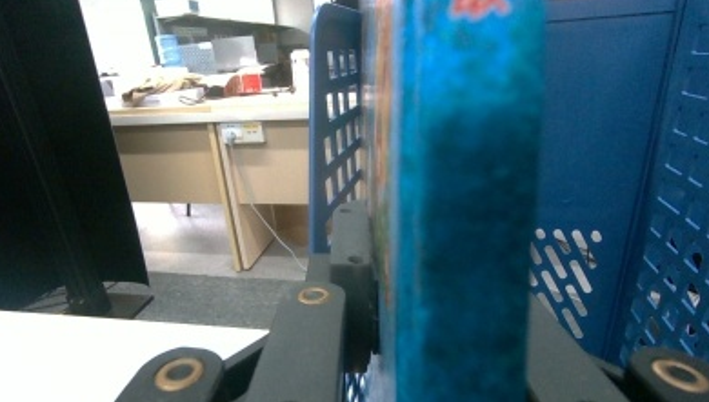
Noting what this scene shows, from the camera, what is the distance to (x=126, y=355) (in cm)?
36.7

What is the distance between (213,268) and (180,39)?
298.6 centimetres

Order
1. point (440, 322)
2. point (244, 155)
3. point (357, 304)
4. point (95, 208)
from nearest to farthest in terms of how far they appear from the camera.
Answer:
point (440, 322)
point (357, 304)
point (95, 208)
point (244, 155)

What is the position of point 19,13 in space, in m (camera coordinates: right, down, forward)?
(-0.939, -0.524, 1.089)

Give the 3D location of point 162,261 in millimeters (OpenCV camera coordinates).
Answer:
(-912, 286, 1848)

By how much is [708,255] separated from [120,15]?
14.169 feet

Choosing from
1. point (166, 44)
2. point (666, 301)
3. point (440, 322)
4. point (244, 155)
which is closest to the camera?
point (440, 322)

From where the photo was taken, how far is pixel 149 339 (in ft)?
1.273

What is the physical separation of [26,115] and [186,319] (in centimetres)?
82.1

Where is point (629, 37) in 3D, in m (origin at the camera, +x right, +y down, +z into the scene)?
(0.143, -0.085, 0.208)

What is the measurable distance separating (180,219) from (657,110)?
7.969 ft

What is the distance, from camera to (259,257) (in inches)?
72.65

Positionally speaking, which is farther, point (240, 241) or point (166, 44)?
point (166, 44)

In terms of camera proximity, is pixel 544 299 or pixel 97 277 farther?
pixel 97 277

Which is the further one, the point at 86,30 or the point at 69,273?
the point at 69,273

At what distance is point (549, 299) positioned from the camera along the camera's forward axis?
272 millimetres

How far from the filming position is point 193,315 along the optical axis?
144.7cm

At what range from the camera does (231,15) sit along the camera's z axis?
3.788 meters

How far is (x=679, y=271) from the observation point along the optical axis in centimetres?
19.3

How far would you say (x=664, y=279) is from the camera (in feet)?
0.674

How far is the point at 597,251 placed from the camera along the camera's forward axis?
252mm

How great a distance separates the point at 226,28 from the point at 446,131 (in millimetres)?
4315

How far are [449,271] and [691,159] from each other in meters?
0.208
